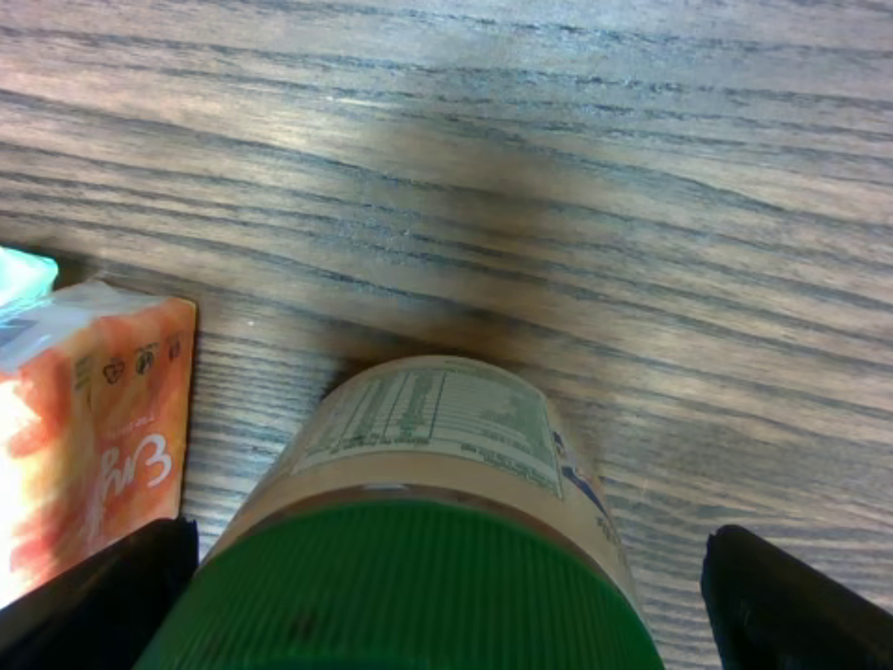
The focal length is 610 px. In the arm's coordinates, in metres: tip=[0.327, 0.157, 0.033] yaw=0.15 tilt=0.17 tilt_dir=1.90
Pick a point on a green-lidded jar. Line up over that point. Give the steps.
Green-lidded jar: at (417, 551)
Where the gripper would land: (458, 443)
Gap right in the image ≈ -0.002 m
Gap up in the image ≈ 0.018 m (as if seen from straight overhead; perspective puts the point's pixel below the landing spot)
Image right, in the arm's axes = (cos(yaw), sin(yaw)) = (cos(0.15), sin(0.15)) = (0.989, 0.149)
Image up, in the arm's axes = (-sin(yaw), cos(yaw)) = (-0.149, 0.989)
Move = gap right · image right + gap up · image up = -0.002 · (0.989, 0.149) + 0.018 · (-0.149, 0.989) = (-0.005, 0.018) m
Goal = tip + move = (0.327, 0.157) + (-0.005, 0.018) = (0.322, 0.175) m
Length of the move = √((-0.005)² + 0.018²) = 0.019 m
Lined up before moving (within 0.02 m)? 0.019 < 0.02, so yes
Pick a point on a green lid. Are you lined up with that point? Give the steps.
Green lid: at (389, 585)
Where the gripper would land: (458, 443)
Gap right in the image ≈ -0.005 m
Gap up in the image ≈ 0.017 m (as if seen from straight overhead; perspective puts the point's pixel below the landing spot)
Image right, in the arm's axes = (cos(yaw), sin(yaw)) = (cos(0.15), sin(0.15)) = (0.989, 0.149)
Image up, in the arm's axes = (-sin(yaw), cos(yaw)) = (-0.149, 0.989)
Move = gap right · image right + gap up · image up = -0.005 · (0.989, 0.149) + 0.017 · (-0.149, 0.989) = (-0.007, 0.016) m
Goal = tip + move = (0.327, 0.157) + (-0.007, 0.016) = (0.320, 0.173) m
Length of the move = √((-0.007)² + 0.016²) = 0.017 m
Lined up (within 0.02 m)? 0.017 < 0.02, so yes
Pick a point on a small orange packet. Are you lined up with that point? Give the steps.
Small orange packet: at (25, 399)
Where the gripper would land: (458, 443)
Gap right in the image ≈ -0.060 m
Gap up in the image ≈ 0.027 m
Image right, in the arm's axes = (cos(yaw), sin(yaw)) = (cos(0.15), sin(0.15)) = (0.989, 0.149)
Image up, in the arm's axes = (-sin(yaw), cos(yaw)) = (-0.149, 0.989)
Move = gap right · image right + gap up · image up = -0.060 · (0.989, 0.149) + 0.027 · (-0.149, 0.989) = (-0.063, 0.018) m
Goal = tip + move = (0.327, 0.157) + (-0.063, 0.018) = (0.264, 0.175) m
Length of the move = √((-0.063)² + 0.018²) = 0.066 m
Lined up (within 0.02 m)? 0.066 ≥ 0.02, so no
